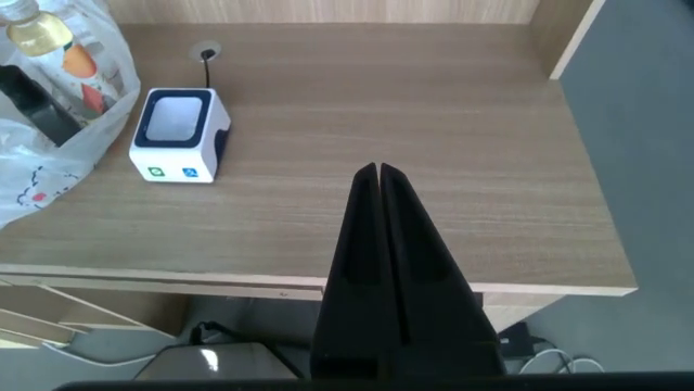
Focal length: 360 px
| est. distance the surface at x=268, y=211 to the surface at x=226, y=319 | 76.5 centimetres. |
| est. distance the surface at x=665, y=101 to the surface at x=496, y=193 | 179.6 centimetres. |
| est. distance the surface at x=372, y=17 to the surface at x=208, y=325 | 94.4 centimetres. |
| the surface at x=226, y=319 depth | 107.1 centimetres. |
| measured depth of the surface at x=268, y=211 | 45.1 centimetres. |
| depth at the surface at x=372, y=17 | 64.8 centimetres. |
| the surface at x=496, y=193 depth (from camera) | 46.2 centimetres. |
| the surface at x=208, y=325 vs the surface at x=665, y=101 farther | The surface at x=665, y=101. |
